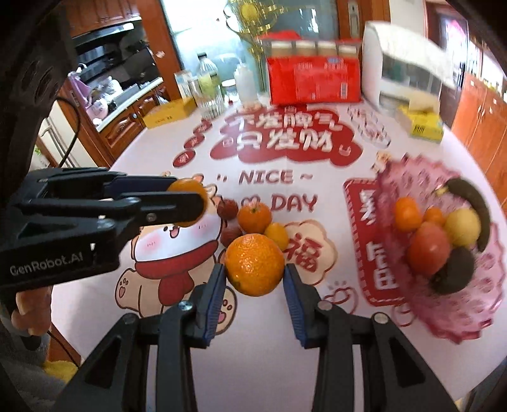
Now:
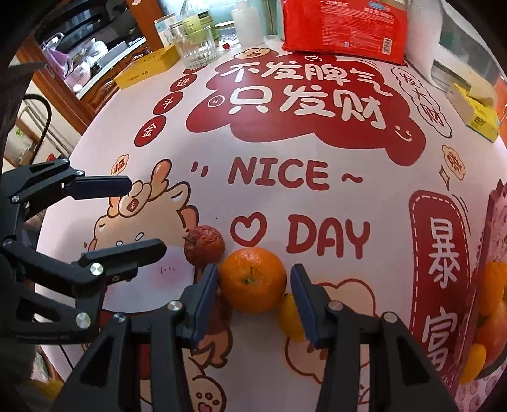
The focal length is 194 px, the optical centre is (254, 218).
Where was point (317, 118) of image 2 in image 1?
[288, 150]
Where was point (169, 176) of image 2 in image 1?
[203, 181]
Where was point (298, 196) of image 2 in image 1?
[276, 186]
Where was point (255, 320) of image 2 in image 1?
hidden
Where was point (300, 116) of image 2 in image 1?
[278, 150]
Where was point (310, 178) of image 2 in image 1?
[282, 178]
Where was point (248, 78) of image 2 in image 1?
[247, 127]
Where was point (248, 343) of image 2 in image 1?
hidden
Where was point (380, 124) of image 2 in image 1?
[327, 149]
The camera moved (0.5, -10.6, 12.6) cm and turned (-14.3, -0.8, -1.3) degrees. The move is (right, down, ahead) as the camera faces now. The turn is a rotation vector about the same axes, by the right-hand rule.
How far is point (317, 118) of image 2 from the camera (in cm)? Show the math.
Match in image 1: (288, 150)
Lens distortion: too large to triangulate
Depth by eye ≈ 19.3 cm
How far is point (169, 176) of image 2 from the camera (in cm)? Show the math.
Match in image 1: (203, 181)
Lens distortion: too large to triangulate
Depth by eye ≈ 19.4 cm
